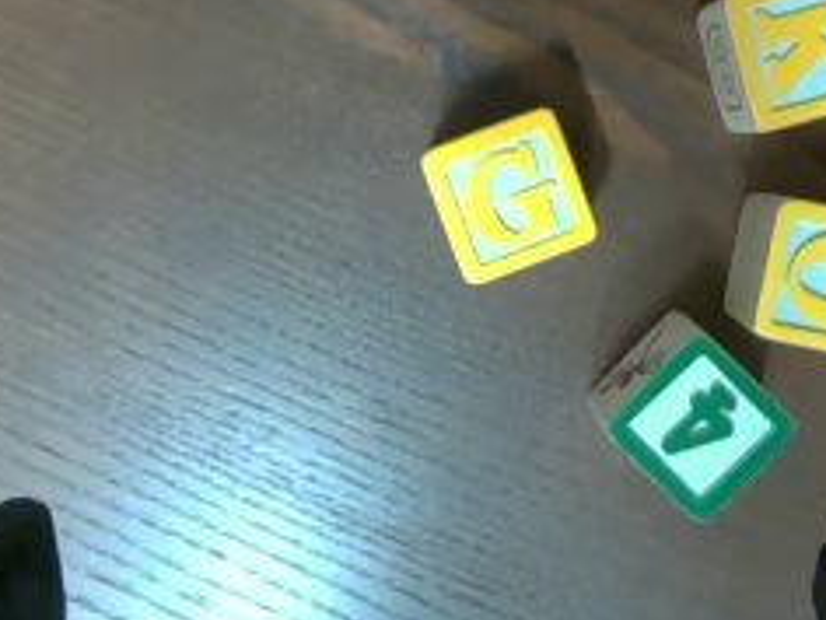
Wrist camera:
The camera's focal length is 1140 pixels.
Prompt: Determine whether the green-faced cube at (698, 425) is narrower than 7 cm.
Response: Yes

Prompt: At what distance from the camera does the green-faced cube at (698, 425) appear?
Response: 24.1 cm

